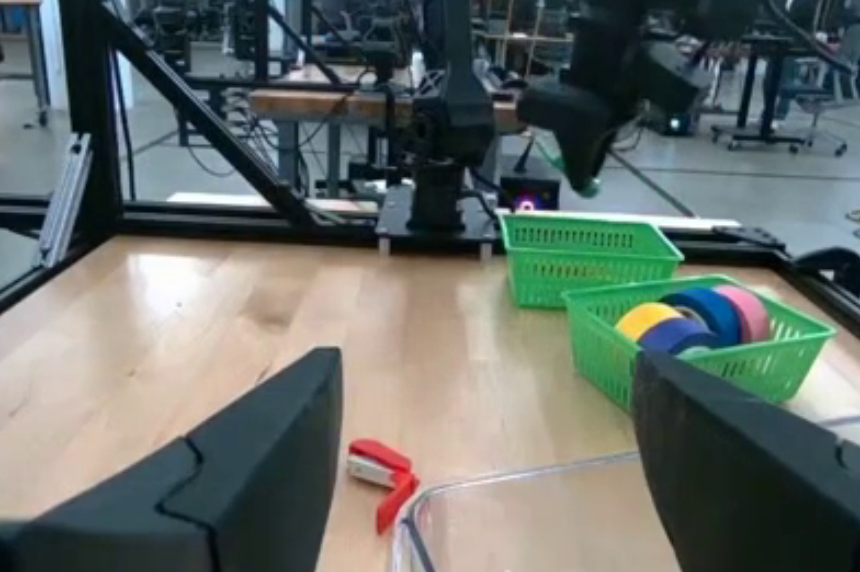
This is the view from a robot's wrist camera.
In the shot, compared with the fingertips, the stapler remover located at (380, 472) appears lower.
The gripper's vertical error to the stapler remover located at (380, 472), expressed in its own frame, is 7 in down.
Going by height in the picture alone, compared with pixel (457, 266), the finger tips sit lower.
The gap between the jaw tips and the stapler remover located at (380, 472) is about 11 in.
